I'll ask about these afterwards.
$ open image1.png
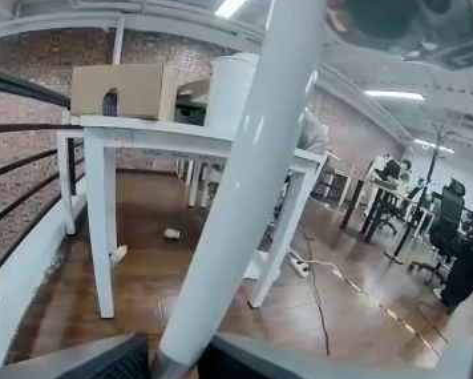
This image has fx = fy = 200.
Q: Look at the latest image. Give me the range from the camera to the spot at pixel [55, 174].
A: approx. 104.1 centimetres
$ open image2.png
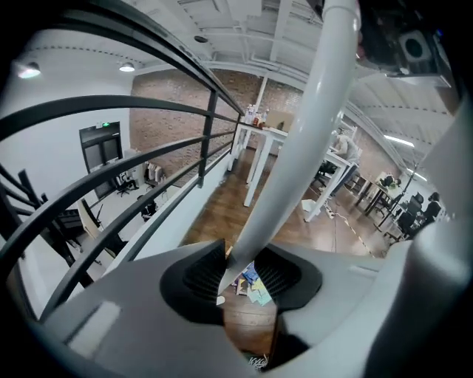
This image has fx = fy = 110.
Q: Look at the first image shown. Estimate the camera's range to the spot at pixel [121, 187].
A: approx. 229.4 centimetres
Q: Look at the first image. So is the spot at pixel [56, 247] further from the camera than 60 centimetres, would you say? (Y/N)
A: Y
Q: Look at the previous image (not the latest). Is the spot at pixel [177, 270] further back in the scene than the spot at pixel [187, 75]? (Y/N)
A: N
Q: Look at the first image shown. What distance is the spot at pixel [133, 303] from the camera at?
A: approx. 71.7 centimetres
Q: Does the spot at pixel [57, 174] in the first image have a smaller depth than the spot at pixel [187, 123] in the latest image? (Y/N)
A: Y
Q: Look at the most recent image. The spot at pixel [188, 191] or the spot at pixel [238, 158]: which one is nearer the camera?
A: the spot at pixel [188, 191]
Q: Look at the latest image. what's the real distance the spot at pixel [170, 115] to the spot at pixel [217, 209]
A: approx. 439.7 centimetres
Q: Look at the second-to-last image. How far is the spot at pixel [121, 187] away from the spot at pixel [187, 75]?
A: approx. 219.3 centimetres
